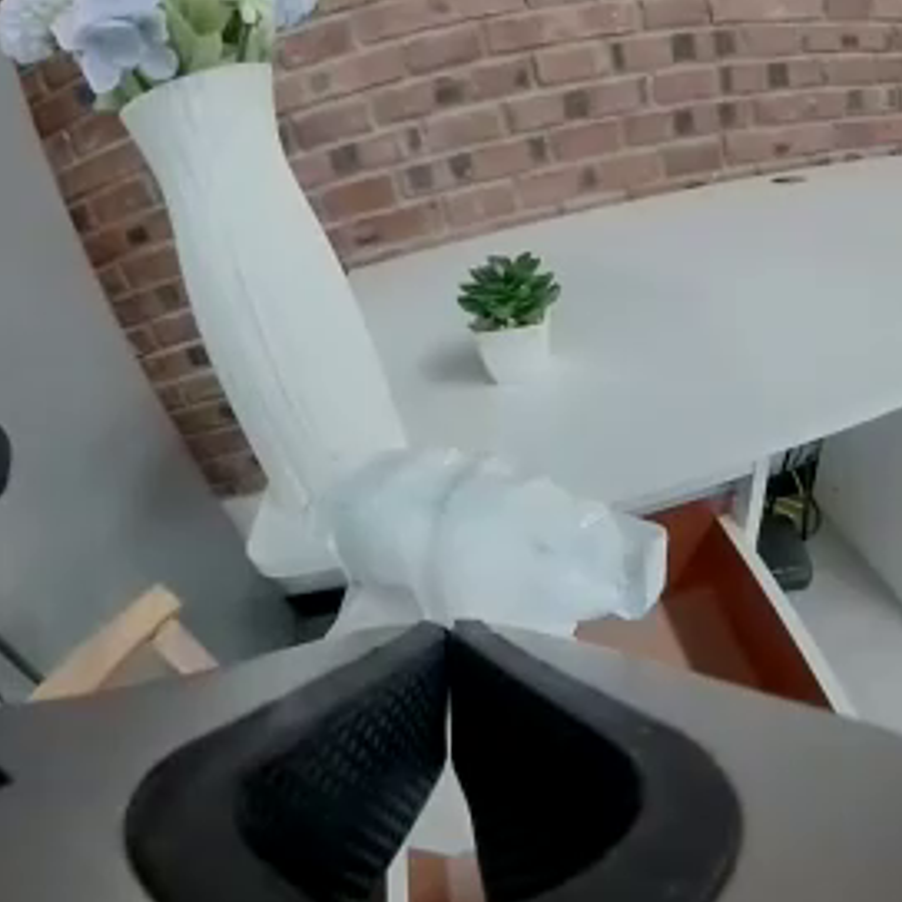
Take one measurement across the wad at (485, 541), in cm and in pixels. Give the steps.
Physical size ≈ 8.9 cm
Edge pixels: (328, 536), (663, 547)
Apparent size = √((663 - 328)² + (547 - 536)²) = 335 px
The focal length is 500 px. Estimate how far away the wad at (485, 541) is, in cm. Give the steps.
Distance from the camera = focal length · physical size / apparent size = 500 · 8.9 / 335 = 13.3 cm
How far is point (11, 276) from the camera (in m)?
0.522
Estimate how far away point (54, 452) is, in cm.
54.4
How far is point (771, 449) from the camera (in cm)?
25.0
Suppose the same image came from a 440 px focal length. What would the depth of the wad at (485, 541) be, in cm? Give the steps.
Distance from the camera = focal length · physical size / apparent size = 440 · 8.9 / 335 = 11.7 cm
